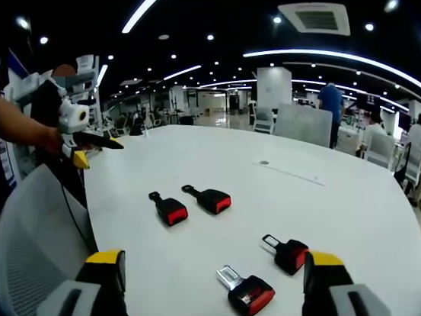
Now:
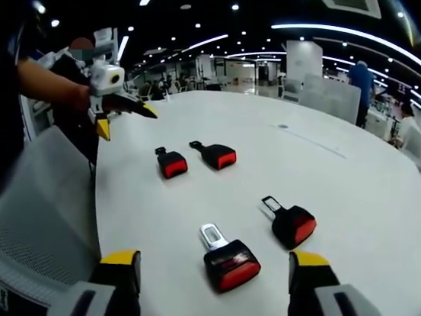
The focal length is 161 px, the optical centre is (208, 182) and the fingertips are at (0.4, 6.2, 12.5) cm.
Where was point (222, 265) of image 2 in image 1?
[247, 297]
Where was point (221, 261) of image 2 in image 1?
[244, 294]
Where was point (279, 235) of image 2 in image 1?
[283, 265]
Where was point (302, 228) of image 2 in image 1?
[300, 257]
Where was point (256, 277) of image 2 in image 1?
[273, 301]
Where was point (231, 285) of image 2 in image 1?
[255, 311]
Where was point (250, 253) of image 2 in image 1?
[266, 284]
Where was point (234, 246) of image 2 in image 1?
[251, 281]
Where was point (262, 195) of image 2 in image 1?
[261, 235]
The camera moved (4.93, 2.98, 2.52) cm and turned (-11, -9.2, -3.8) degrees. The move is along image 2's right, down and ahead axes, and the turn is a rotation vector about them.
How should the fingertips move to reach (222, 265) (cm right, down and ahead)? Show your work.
Same point in image 1: (247, 297)
Lens distortion: too large to triangulate
Depth by eye ≈ 13.9 cm
Right of the camera ≈ 1.3 cm
Down from the camera ≈ 8.0 cm
From the fingertips = (right, down, depth) − fingertips = (1.3, 8.0, 13.9) − (0.4, 6.2, 12.5) = (0.9, 1.8, 1.4) cm
Is that point where the fingertips would close? maybe
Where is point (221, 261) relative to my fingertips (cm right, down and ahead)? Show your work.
Same point in image 1: (244, 294)
Lens distortion: too large to triangulate
Depth by eye ≈ 14.3 cm
Right of the camera ≈ 1.3 cm
Down from the camera ≈ 7.7 cm
From the fingertips = (right, down, depth) − fingertips = (1.3, 7.7, 14.3) − (0.4, 6.2, 12.5) = (0.9, 1.5, 1.8) cm
Is that point where the fingertips would close? no
